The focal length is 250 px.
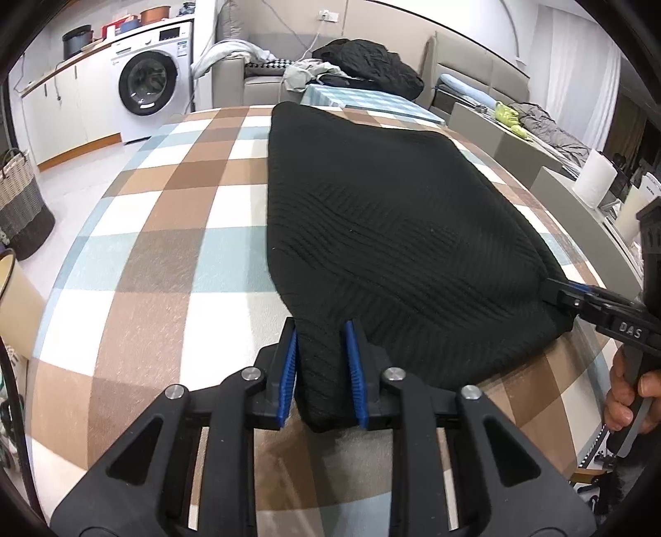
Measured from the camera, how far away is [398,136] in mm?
341

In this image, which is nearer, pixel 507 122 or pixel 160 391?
pixel 160 391

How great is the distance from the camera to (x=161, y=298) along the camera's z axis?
153 millimetres

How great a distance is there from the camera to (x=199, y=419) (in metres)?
0.06

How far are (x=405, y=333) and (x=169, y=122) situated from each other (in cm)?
57.5

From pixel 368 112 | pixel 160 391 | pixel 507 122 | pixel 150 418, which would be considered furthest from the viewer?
pixel 507 122

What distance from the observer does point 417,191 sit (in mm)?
234

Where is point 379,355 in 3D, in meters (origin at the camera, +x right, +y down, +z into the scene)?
(0.022, 0.035, 0.090)

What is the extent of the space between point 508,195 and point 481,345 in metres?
0.36

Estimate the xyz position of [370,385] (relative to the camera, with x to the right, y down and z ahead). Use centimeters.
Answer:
(1.5, 3.9, 7.2)

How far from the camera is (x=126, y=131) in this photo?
1449 millimetres

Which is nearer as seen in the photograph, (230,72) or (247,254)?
(247,254)

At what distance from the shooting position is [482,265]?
0.18m

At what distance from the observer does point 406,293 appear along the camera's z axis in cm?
15.2

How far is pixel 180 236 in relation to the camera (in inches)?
7.71

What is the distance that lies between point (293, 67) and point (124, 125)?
1471mm

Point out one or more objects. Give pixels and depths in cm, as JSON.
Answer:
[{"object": "black knit garment", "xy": [384, 231], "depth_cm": 18.2}, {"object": "checked bench", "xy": [165, 256], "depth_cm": 17.8}]

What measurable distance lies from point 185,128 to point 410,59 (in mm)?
2858
